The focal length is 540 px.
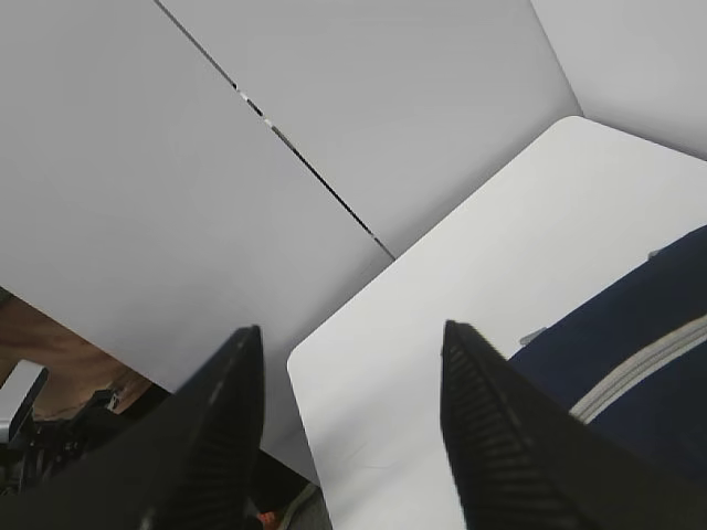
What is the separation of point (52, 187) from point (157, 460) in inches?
29.68

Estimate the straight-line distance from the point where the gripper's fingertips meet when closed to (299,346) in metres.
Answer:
0.813

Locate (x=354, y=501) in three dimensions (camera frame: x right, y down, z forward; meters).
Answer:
(-0.003, 0.303, 0.642)

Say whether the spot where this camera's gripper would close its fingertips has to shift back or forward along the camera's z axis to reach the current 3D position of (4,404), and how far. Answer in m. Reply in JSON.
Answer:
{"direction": "forward", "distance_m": 0.427}

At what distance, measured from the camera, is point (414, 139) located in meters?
0.837

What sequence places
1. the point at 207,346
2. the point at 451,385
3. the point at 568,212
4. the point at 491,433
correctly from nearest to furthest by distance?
the point at 491,433
the point at 451,385
the point at 568,212
the point at 207,346

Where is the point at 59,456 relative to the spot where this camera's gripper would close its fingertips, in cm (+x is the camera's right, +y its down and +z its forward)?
(-30.6, 19.4, 44.4)

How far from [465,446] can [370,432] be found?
0.628 metres

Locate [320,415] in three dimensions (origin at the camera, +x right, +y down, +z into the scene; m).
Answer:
(-0.051, 0.243, 0.771)

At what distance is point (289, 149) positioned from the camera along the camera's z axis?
79.3cm

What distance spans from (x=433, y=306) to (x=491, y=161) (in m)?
0.277

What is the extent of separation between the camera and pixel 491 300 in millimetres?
711

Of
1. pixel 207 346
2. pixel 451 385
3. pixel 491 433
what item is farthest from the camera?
pixel 207 346

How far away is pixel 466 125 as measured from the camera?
2.777 feet

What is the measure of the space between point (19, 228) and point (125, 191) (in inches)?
5.61

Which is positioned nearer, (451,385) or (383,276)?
(451,385)

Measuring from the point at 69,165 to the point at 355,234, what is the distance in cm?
42.3

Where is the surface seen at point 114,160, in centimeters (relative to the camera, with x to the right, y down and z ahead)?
(-32.2, -11.1, 72.5)

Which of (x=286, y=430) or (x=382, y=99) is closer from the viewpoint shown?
(x=382, y=99)

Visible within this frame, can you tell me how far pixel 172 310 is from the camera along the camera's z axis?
0.846 m

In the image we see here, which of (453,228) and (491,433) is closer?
(491,433)

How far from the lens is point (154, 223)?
77.7cm

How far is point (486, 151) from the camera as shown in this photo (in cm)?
87.9

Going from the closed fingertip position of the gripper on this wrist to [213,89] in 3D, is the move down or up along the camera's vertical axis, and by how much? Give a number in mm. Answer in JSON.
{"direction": "up", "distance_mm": 231}

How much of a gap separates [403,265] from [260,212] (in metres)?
0.244

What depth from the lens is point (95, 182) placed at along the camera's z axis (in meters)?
0.730

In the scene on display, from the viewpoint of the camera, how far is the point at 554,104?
86.5cm
